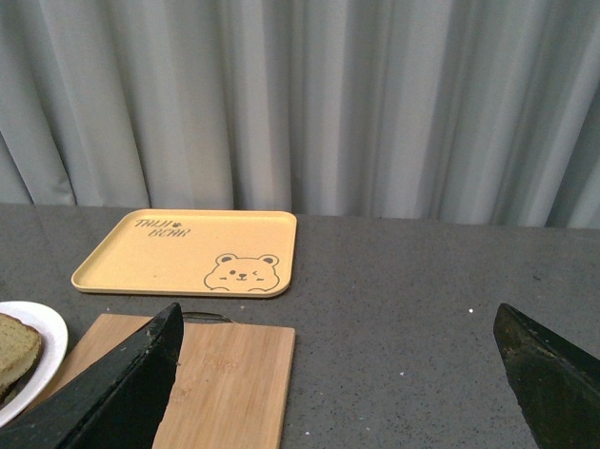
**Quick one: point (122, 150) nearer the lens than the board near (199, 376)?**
No.

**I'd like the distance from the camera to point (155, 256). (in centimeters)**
60.2 centimeters.

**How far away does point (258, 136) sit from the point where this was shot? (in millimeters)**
658 millimeters.

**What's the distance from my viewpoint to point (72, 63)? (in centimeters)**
58.7 centimeters.

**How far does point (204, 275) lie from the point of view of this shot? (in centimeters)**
55.7 centimeters.

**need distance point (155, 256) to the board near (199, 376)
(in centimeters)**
27.8 centimeters.

